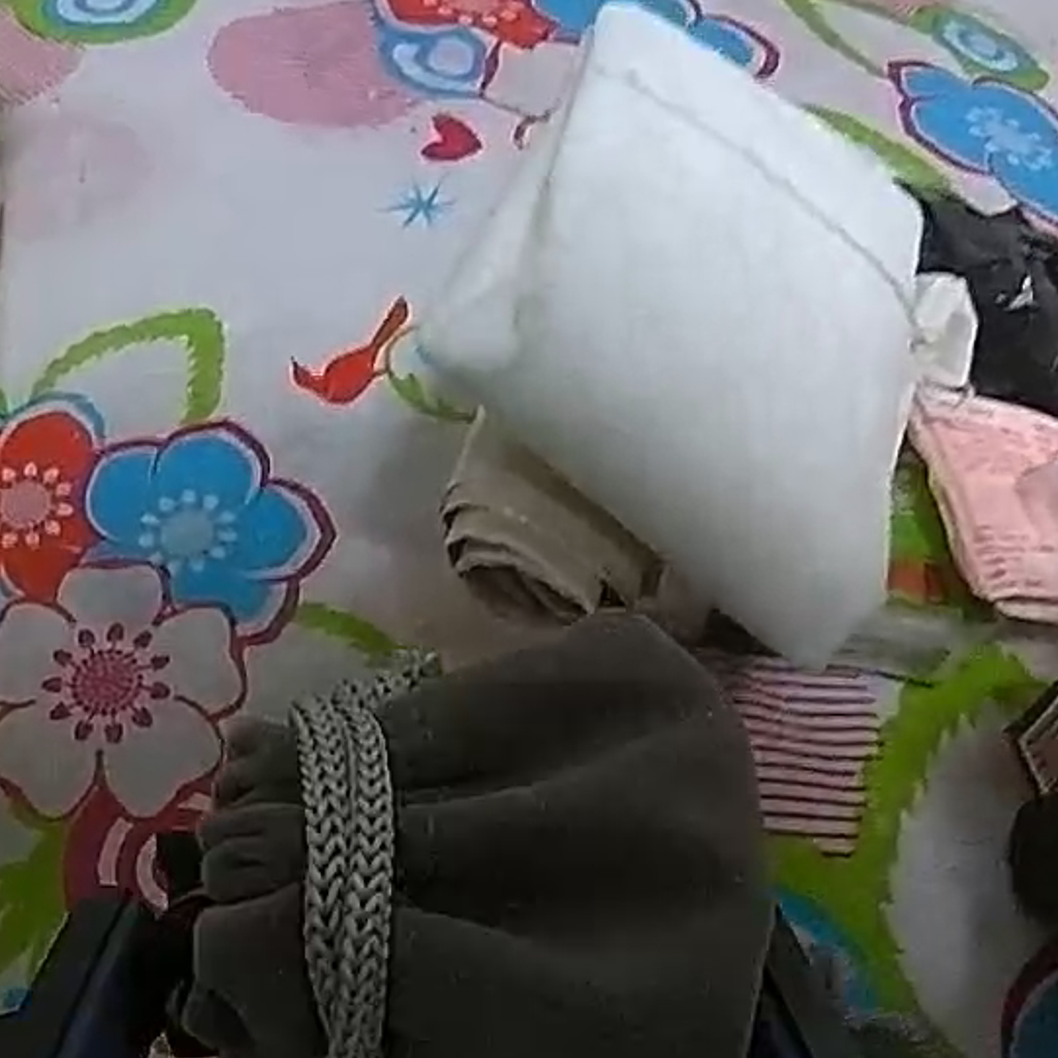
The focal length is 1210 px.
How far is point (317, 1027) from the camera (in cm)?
9.9
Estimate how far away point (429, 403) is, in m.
0.215
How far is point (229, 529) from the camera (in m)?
0.194
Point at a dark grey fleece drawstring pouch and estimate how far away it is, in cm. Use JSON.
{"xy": [487, 892], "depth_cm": 10.0}
